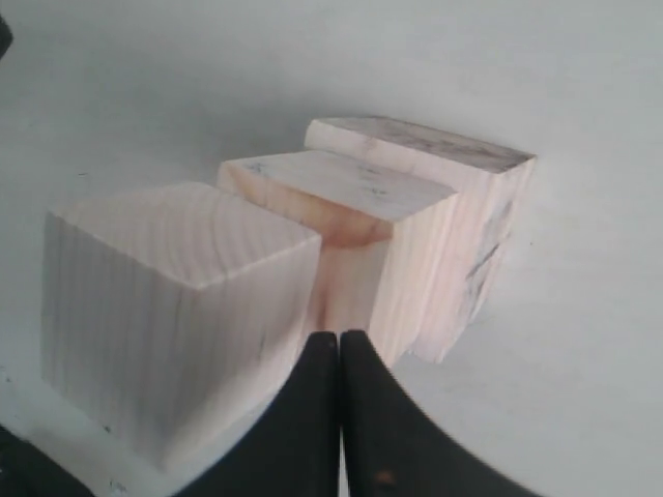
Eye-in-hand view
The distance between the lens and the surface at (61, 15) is 38.6 centimeters.
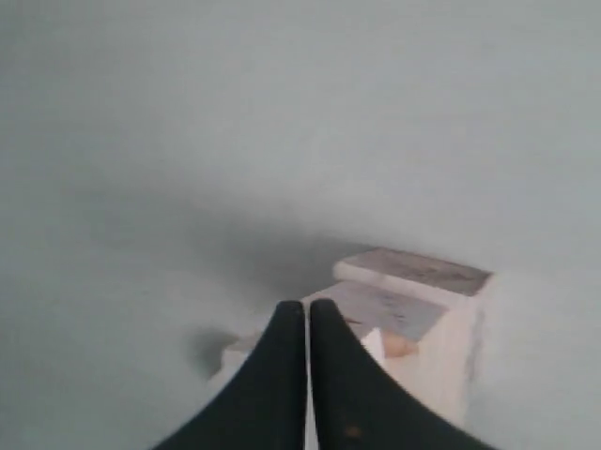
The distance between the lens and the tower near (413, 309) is 23.8 centimeters.
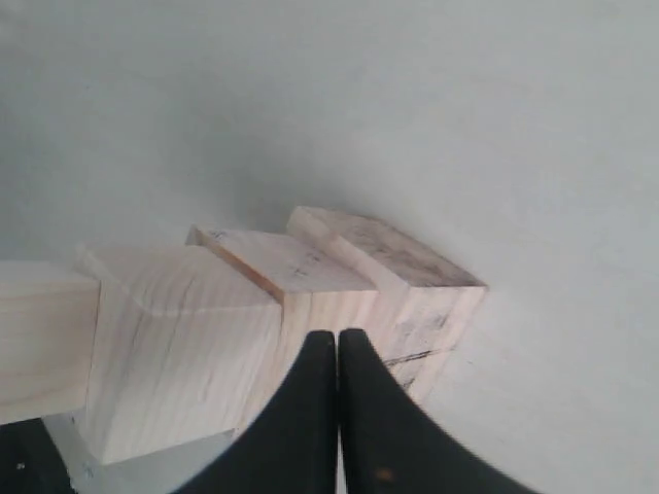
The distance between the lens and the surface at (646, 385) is 22.2 centimeters.
